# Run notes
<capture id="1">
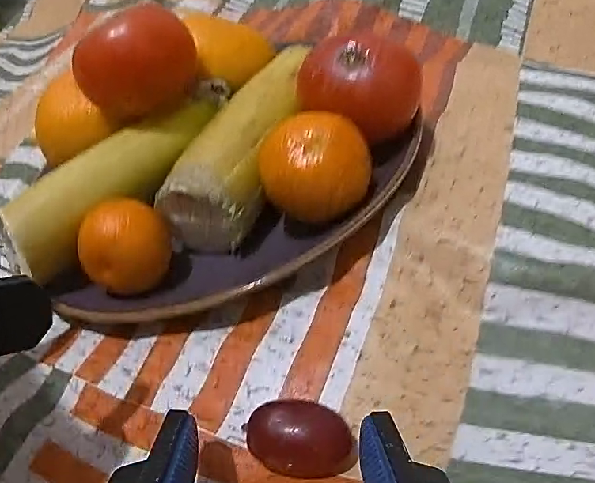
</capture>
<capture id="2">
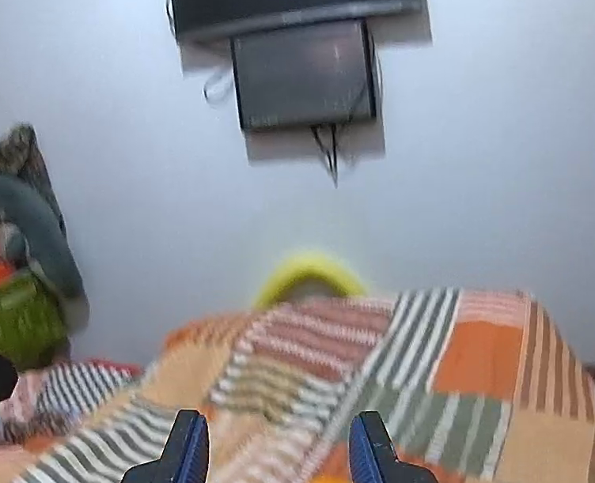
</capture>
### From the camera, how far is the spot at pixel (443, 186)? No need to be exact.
1378 millimetres

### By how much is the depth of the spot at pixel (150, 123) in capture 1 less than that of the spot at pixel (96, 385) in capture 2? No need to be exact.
792 millimetres

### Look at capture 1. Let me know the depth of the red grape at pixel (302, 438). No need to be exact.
114 millimetres

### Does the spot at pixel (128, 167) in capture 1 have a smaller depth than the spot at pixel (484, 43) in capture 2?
yes

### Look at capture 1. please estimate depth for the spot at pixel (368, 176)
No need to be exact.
158 millimetres

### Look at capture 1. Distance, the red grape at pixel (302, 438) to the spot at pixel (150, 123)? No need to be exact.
139 millimetres

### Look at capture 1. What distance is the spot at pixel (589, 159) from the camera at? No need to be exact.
179 millimetres

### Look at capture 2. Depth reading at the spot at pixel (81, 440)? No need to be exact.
534 millimetres

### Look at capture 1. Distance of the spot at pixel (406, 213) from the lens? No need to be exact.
172 millimetres

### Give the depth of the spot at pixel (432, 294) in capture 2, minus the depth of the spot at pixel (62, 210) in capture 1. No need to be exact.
660 millimetres

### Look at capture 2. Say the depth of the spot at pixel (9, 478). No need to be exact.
444 millimetres

